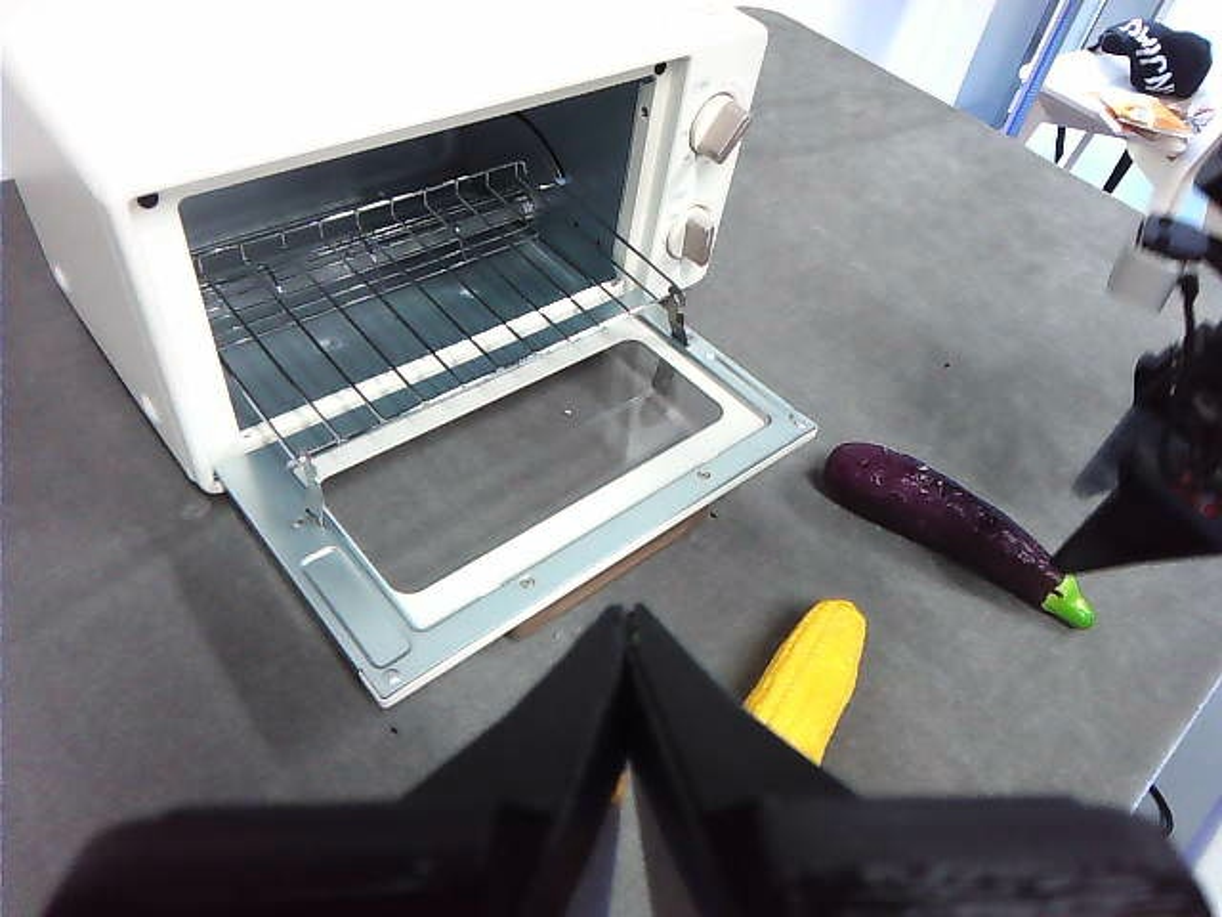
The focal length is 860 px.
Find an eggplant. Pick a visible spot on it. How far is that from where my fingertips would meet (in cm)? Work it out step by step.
Where the fingertips would meet: at (632, 667), depth ~ 12.3 cm
Eggplant: at (875, 482), depth ~ 51.4 cm
Forward = object depth - fingertip depth = 51.4 - 12.3 = 39.1 cm
Right of the fingertips ~ 14.7 cm
Down from the fingertips ~ -1.6 cm
Distance = sqrt(forward**2 + right**2 + down**2) = sqrt(39.1**2 + 14.7**2 + (-1.6)**2) = 41.8 cm
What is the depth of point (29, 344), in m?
0.536
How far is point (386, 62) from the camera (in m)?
0.398
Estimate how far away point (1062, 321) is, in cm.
70.1
